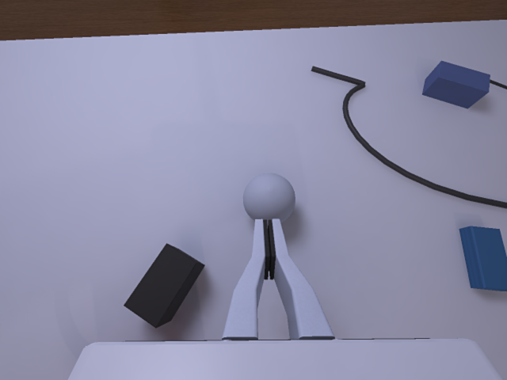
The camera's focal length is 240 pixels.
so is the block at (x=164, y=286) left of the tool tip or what Yes
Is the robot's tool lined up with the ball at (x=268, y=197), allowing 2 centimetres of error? Yes
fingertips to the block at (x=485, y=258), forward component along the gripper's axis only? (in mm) Approx. 23 millimetres
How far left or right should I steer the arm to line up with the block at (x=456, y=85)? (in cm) Right: 19.8 centimetres
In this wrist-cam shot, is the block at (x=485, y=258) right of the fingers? Yes
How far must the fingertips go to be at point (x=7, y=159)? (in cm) Approx. 26.4 centimetres
